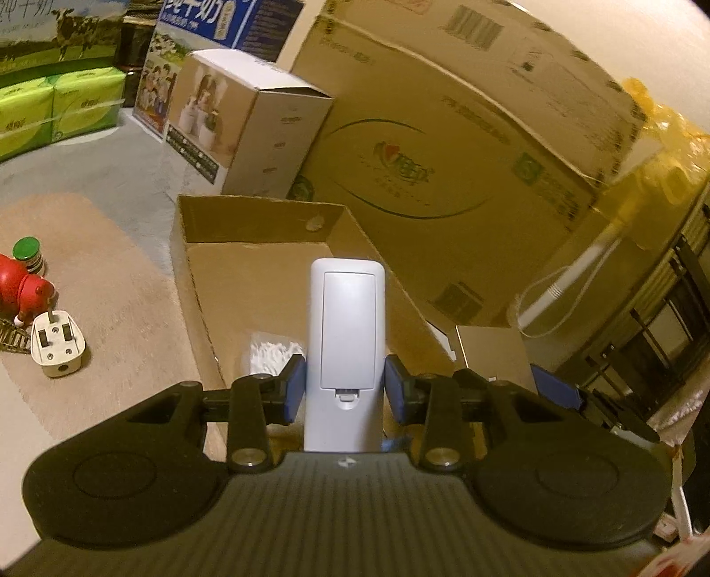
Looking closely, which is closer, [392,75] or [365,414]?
[365,414]

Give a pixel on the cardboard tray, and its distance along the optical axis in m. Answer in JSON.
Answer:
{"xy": [262, 217], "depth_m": 0.360}

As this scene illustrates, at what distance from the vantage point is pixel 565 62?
236mm

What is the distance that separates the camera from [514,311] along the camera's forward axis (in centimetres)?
59.1

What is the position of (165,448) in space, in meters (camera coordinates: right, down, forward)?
(-0.039, 0.036, 0.057)

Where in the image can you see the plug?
[55,348]

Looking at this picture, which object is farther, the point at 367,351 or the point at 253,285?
the point at 253,285

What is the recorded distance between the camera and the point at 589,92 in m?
0.24

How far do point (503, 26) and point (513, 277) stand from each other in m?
0.30

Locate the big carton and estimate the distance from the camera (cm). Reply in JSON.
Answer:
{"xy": [439, 177], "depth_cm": 35.0}

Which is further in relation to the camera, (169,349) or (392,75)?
(392,75)

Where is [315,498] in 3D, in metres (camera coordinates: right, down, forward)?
(-0.005, 0.039, 0.049)

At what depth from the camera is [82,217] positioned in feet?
0.92

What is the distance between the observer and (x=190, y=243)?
334mm

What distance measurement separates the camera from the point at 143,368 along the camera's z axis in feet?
0.74

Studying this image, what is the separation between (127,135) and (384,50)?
0.41 metres

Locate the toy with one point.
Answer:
(17,288)

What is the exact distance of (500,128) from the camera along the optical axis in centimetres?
29.5

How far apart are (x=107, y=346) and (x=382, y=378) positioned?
0.745 ft

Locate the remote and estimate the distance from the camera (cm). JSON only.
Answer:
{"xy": [347, 337], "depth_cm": 14.5}

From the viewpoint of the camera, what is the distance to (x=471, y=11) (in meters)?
0.25

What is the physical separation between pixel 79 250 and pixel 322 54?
35.9 cm
